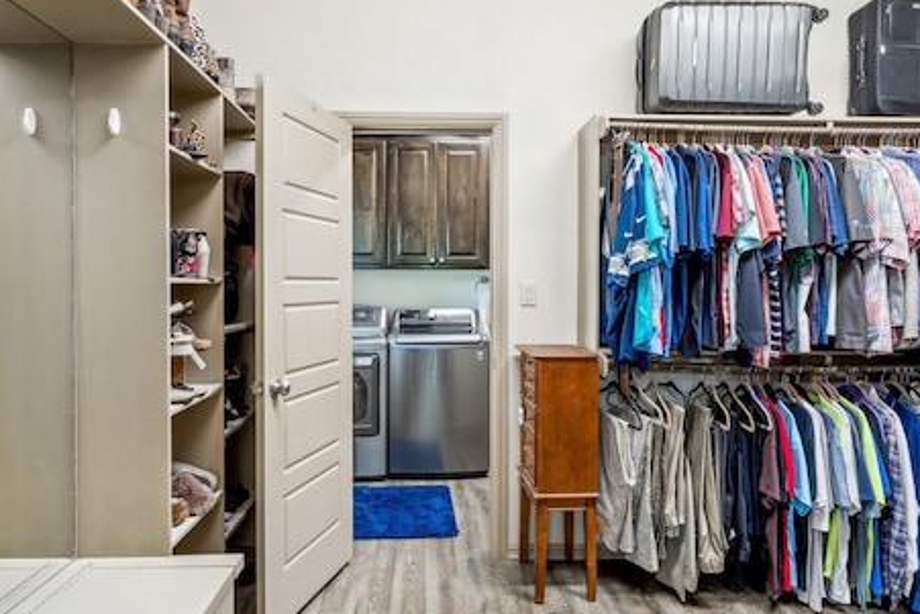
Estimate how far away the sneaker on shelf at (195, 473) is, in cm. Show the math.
Edges: (171, 467), (219, 483)
Real span ≈ 17.1 cm
Span in the image = √((219 - 171)² + (483 - 467)²) = 51 px
Focal length ≈ 610 px
Depth = focal length × real span / span in the image = 610 × 17.1 / 51 = 204.5 cm
